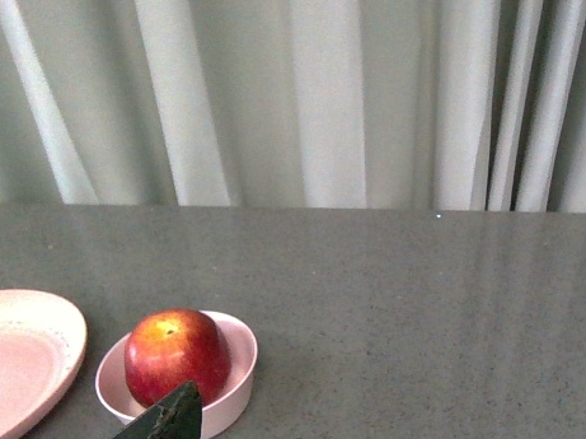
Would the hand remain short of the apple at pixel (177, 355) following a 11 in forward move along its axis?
no
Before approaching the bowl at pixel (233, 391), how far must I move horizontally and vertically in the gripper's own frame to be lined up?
left by 4 in, down by 7 in
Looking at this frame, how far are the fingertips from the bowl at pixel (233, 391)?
11 in
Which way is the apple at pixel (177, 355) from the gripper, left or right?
left
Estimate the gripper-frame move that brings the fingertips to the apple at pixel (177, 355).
left by 6 in, down by 6 in, forward by 8 in
